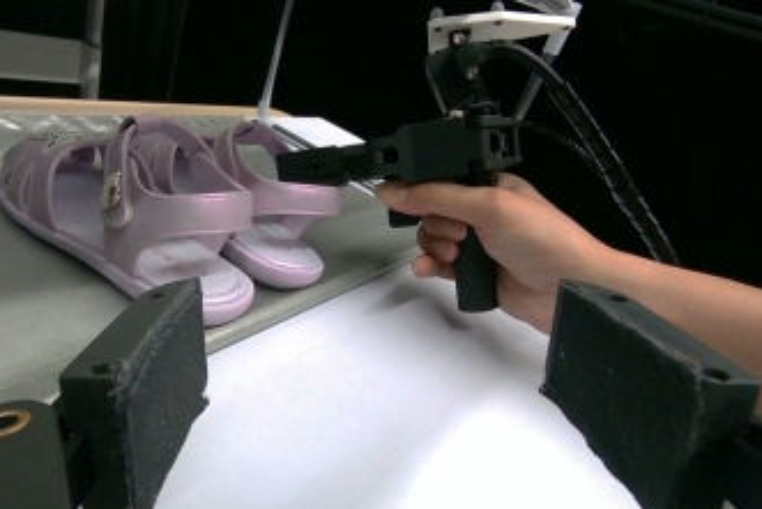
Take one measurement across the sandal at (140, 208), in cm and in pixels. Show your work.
True span: about 8.3 cm
Opposite edges: (99, 273), (188, 133)
Span in the image = sqrt((188 - 99)^2 + (273 - 133)^2) = 166 px
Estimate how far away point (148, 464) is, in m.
0.074
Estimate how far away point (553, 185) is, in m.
1.183
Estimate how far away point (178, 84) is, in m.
1.788
